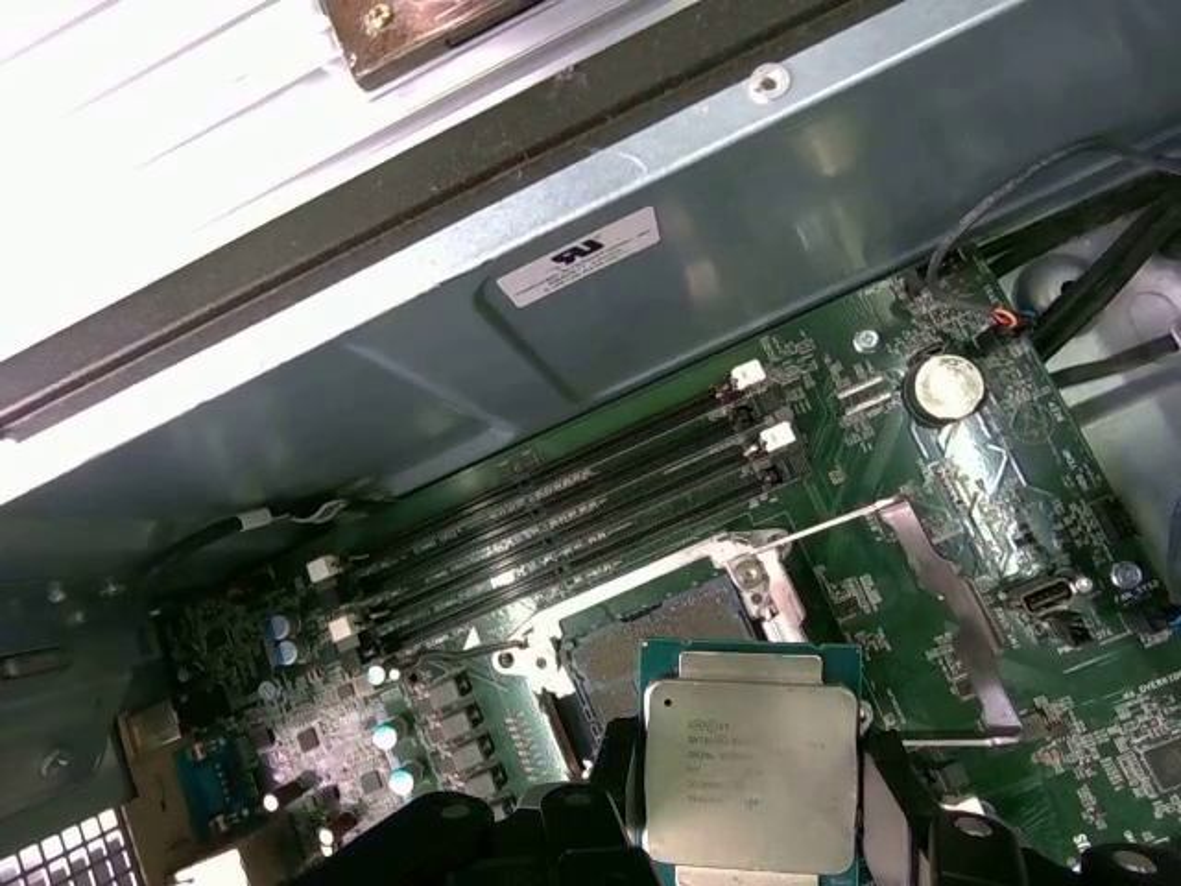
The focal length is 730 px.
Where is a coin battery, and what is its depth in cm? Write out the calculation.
Pixel: (945, 386)
Edges: (906, 386), (987, 394)
Apparent size = √((987 - 906)² + (394 - 386)²) = 81 px
True size ≈ 2.3 cm
Distance from the camera = focal length × true size / apparent size = 730 × 2.3 / 81 = 20.7 cm
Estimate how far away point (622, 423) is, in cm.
23.9
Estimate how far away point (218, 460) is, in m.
0.153
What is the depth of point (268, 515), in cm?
21.2
